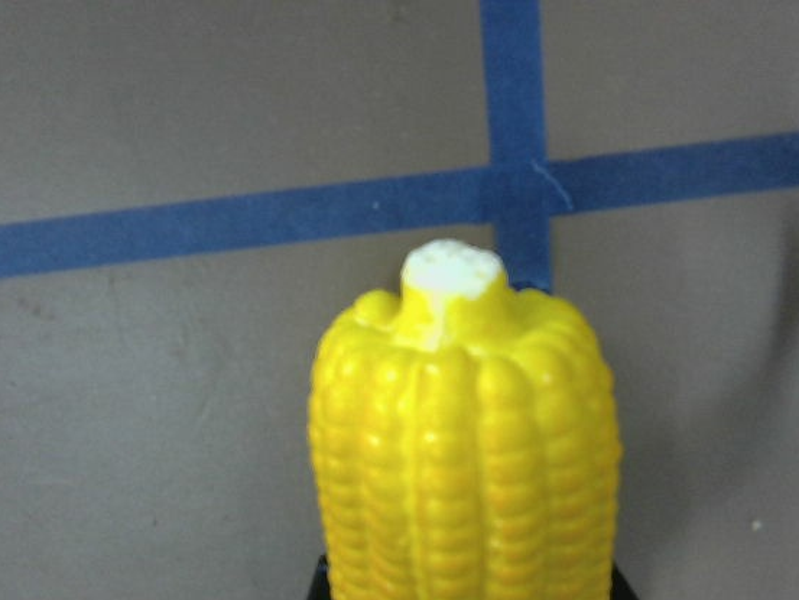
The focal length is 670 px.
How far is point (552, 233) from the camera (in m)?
0.124
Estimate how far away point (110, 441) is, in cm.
14.1
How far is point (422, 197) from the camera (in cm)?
12.2
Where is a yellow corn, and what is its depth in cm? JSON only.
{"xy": [465, 448], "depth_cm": 9.4}
